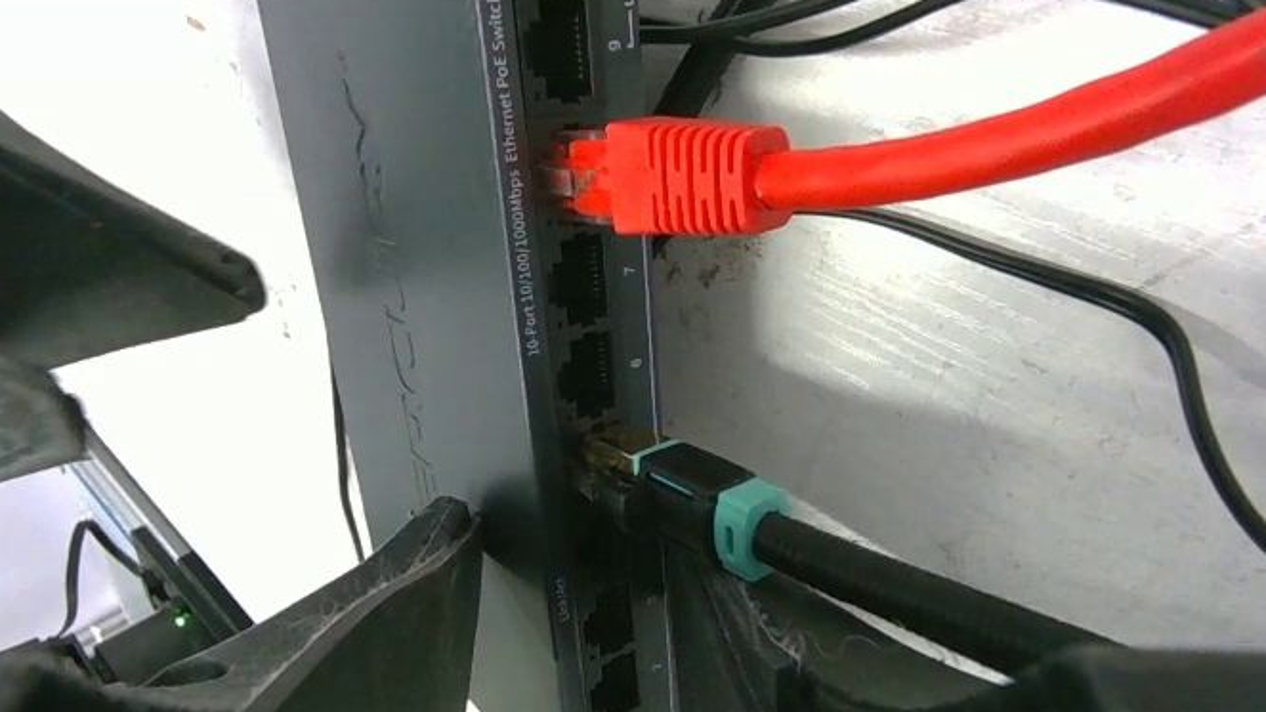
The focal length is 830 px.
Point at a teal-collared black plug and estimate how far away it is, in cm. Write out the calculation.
Pixel: (675, 491)
Endpoints: (665, 537), (702, 449)
Apparent span = sqrt((702 - 665)^2 + (537 - 449)^2) = 95 px
Physical span: about 1.3 cm
Distance = focal length * physical span / apparent span = 830 * 1.3 / 95 = 11.4 cm
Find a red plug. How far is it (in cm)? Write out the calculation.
Pixel: (657, 176)
Endpoints: (668, 119), (668, 233)
Apparent span = 233 - 119 = 114 px
Physical span: about 1.3 cm
Distance = focal length * physical span / apparent span = 830 * 1.3 / 114 = 9.5 cm
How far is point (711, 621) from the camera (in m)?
0.10
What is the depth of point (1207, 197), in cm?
9.4
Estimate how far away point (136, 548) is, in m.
0.62
